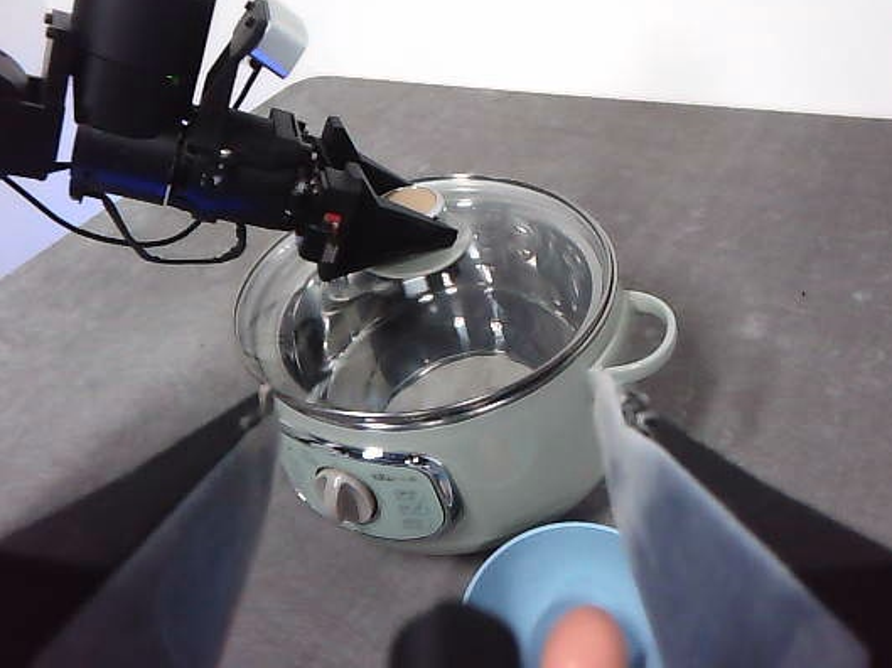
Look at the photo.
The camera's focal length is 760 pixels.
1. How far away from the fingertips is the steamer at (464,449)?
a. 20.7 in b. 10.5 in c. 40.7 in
b.
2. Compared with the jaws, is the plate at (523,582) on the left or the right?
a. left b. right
b.
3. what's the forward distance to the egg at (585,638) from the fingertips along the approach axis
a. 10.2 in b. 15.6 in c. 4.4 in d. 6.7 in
d.
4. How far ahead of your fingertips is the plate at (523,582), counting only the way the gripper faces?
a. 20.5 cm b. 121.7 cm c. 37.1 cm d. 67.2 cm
a.
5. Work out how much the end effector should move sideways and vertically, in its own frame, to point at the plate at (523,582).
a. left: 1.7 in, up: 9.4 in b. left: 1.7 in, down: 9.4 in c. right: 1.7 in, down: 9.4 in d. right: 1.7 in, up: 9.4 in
c.
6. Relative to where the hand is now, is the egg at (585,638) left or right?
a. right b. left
a.
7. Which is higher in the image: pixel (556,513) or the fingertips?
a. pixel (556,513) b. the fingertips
b.
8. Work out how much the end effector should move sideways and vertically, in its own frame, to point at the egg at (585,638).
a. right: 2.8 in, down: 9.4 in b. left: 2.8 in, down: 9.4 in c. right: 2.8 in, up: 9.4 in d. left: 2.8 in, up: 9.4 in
a.
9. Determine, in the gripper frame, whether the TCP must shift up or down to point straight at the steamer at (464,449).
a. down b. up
a.
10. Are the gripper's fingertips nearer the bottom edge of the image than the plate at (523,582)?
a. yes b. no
b.
